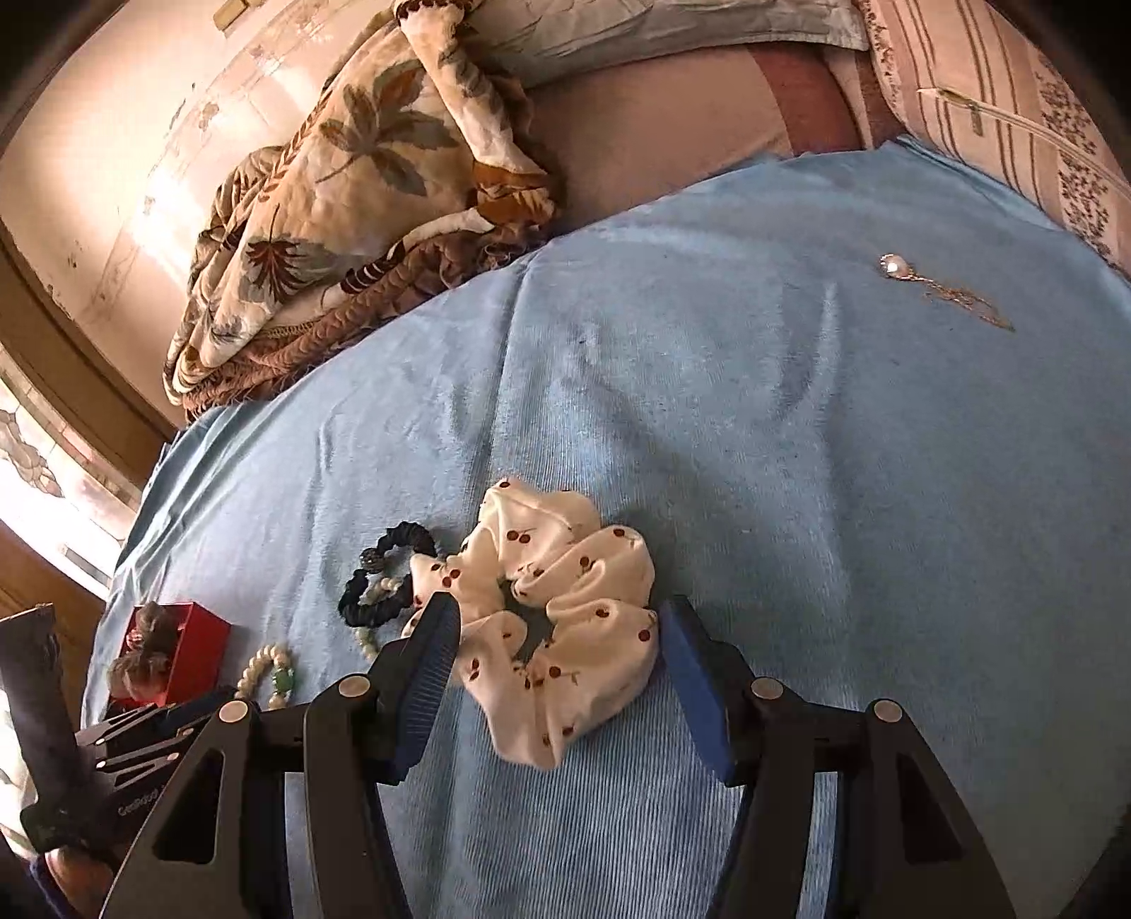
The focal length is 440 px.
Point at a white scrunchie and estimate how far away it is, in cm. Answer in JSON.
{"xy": [591, 575], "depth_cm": 12.7}
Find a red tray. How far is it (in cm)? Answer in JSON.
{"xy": [198, 636], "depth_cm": 21.5}
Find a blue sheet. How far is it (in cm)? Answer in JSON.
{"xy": [885, 493], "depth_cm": 11.6}
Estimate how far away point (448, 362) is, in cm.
29.3
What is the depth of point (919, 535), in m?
0.102
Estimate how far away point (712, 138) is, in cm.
29.9
